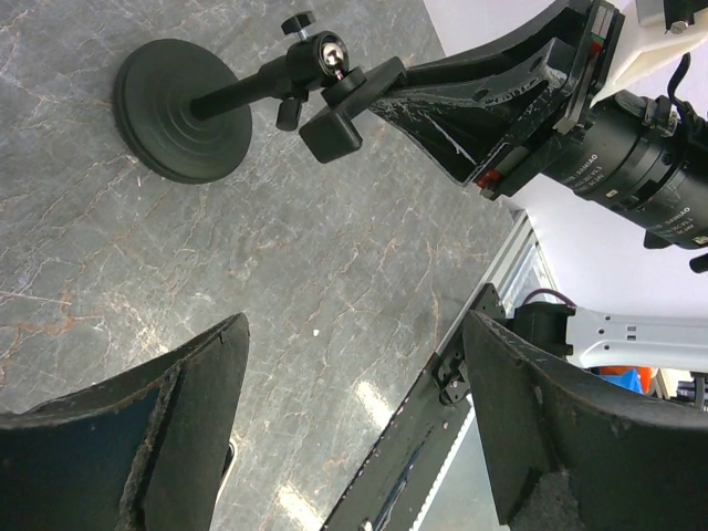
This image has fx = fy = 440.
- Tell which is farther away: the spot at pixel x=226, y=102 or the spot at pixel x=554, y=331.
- the spot at pixel x=554, y=331
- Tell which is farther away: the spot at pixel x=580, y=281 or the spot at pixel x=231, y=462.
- the spot at pixel x=580, y=281
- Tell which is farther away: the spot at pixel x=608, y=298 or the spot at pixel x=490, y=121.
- the spot at pixel x=608, y=298
